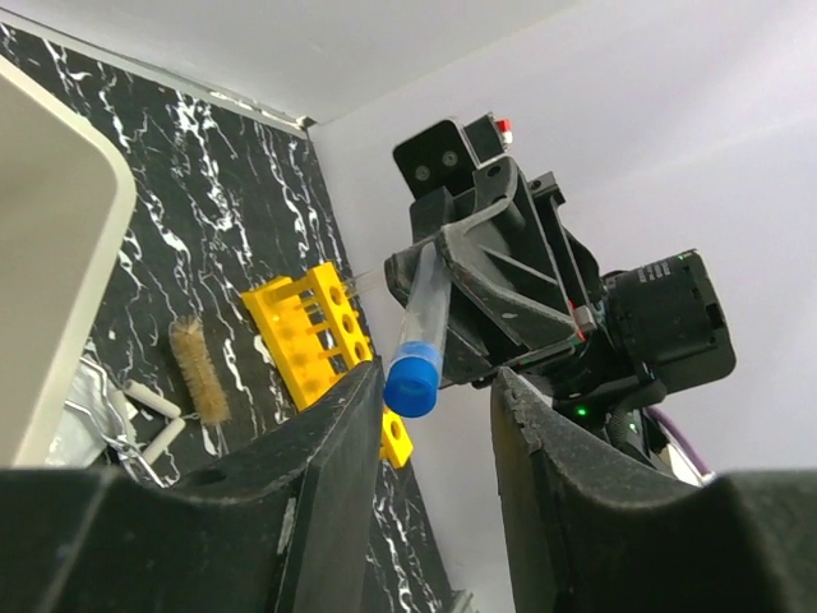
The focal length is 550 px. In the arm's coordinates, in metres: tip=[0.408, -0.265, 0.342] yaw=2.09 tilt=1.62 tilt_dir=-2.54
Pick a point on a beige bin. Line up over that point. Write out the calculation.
Beige bin: pixel (21, 178)
Spot straight below the gripper: left of the image
Offset right in the image ≈ -0.069 m (measured in the arm's xy plane; from this camera angle, the point appears right of the landing spot)
Offset up in the image ≈ 0.170 m
Image right, in the arm's axes = (cos(yaw), sin(yaw)) = (cos(2.09), sin(2.09)) = (-0.496, 0.868)
Image up, in the arm's axes = (-sin(yaw), cos(yaw)) = (-0.868, -0.496)
Move = offset right · image right + offset up · image up = -0.069 · (-0.496, 0.868) + 0.170 · (-0.868, -0.496) = (-0.113, -0.144) m
Target = tip + move = (0.408, -0.265) + (-0.113, -0.144) = (0.295, -0.409) m
Distance to move = √((-0.113)² + (-0.144)²) = 0.183 m
Lined up to begin with (within 0.02 m)? 0.183 ≥ 0.02, so no
